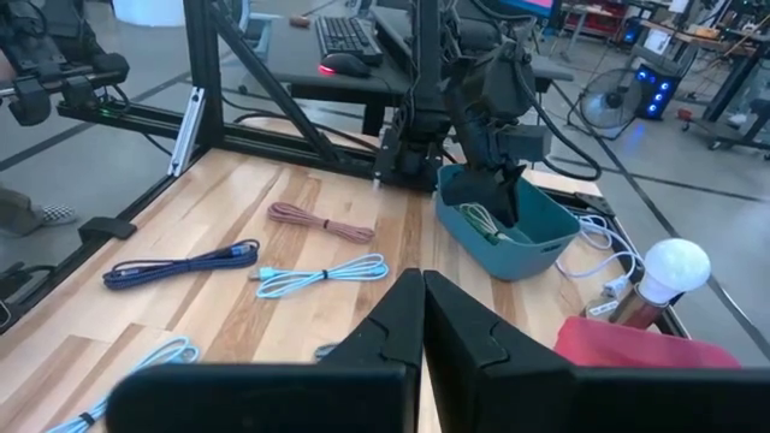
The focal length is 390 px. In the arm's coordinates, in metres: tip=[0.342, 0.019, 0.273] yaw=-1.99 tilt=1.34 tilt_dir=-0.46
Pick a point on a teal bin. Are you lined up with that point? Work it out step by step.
Teal bin: at (514, 260)
Where the gripper would land, going straight down: below the image
Offset right in the image ≈ 0.202 m
Offset up in the image ≈ 0.316 m
Image right, in the arm's axes = (cos(yaw), sin(yaw)) = (cos(-1.99), sin(-1.99)) = (-0.407, -0.913)
Image up, in the arm's axes = (-sin(yaw), cos(yaw)) = (0.913, -0.407)
Move = offset right × image right + offset up × image up = 0.202 × (-0.407, -0.913) + 0.316 × (0.913, -0.407) = (0.206, -0.313) m
New position = tip + move = (0.342, 0.019) + (0.206, -0.313) = (0.548, -0.294) m
Length of the move = √(0.206² + (-0.313)²) = 0.375 m
Lined up (within 0.02 m)? 0.375 ≥ 0.02, so no
